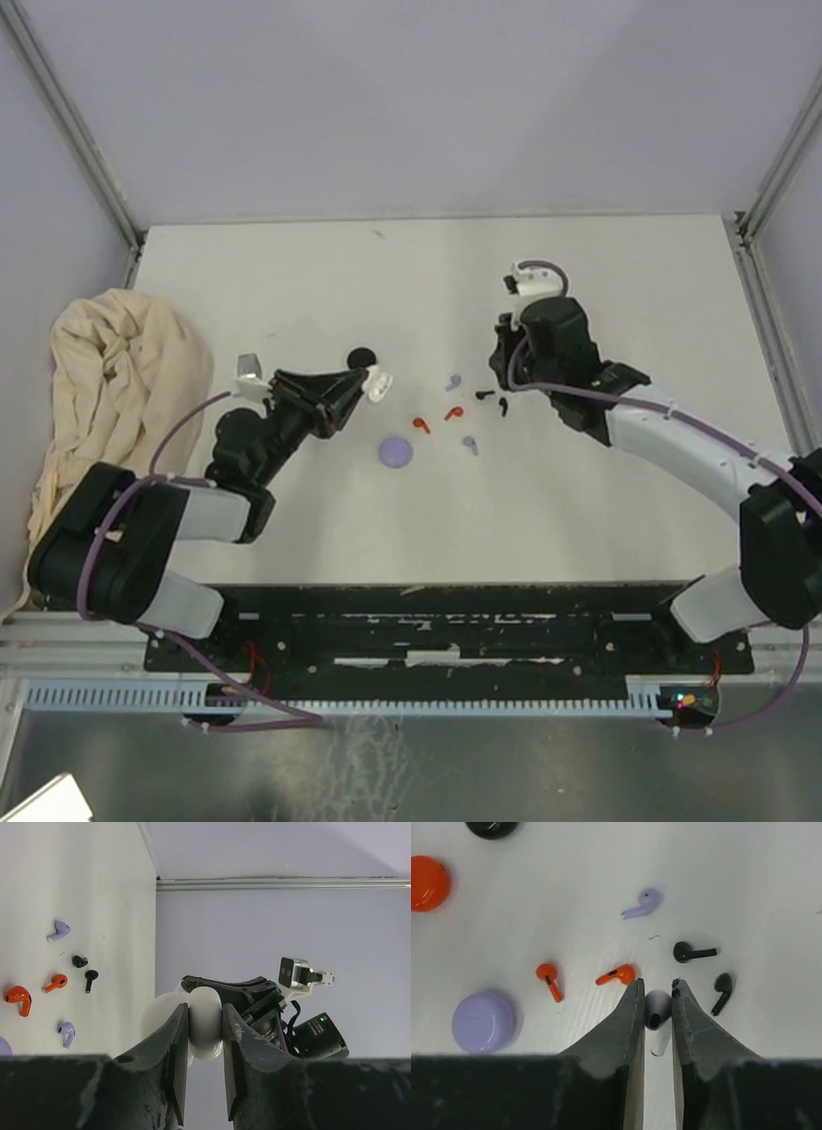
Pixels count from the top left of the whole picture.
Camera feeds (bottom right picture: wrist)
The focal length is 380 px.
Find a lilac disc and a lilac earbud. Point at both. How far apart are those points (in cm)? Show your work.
Lilac disc: pixel (483, 1020), depth ≈ 29.2 cm
Lilac earbud: pixel (642, 903), depth ≈ 29.2 cm
Offset across the image ≈ 15.4 cm
Depth offset = 29.2 - 29.2 = 0.0 cm
Distance = √(offset across the image² + depth offset²) = √(15.4² + 0.0²) = 15.4 cm
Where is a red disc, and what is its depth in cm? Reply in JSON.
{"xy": [421, 883], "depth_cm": 31.6}
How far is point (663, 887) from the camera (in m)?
0.299
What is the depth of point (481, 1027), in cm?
29.2
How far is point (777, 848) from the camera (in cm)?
28.7
